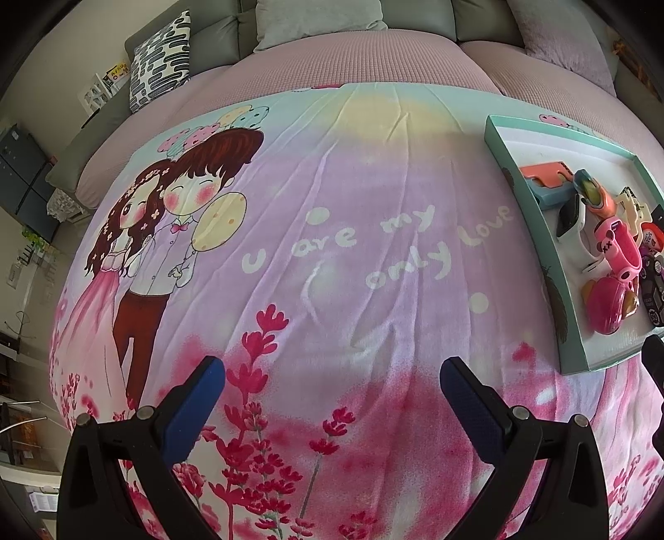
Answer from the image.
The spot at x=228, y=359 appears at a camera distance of 6.3 inches.
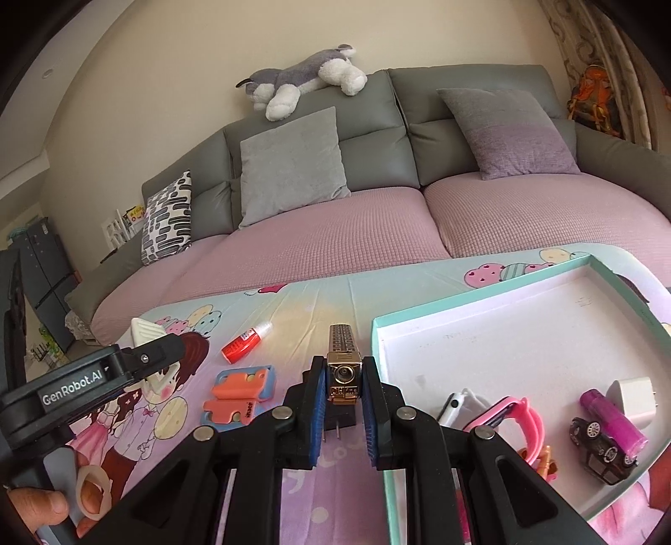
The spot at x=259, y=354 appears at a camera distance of 11.9 inches.
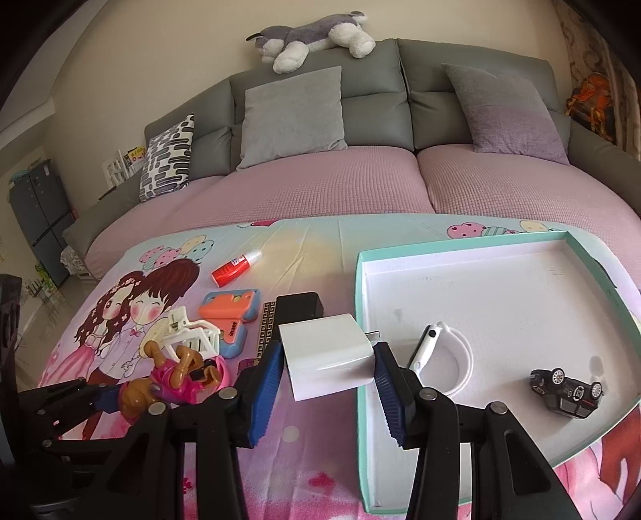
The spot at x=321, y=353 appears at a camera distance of 4.4 inches.
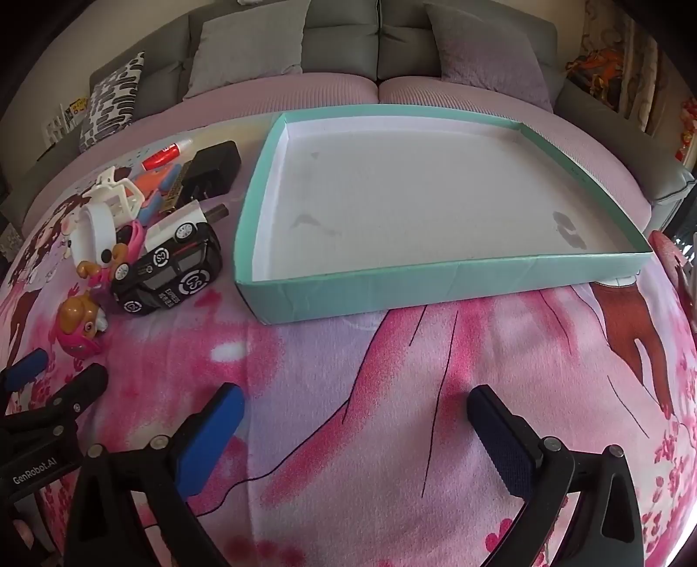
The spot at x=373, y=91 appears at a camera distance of 20.8 inches.
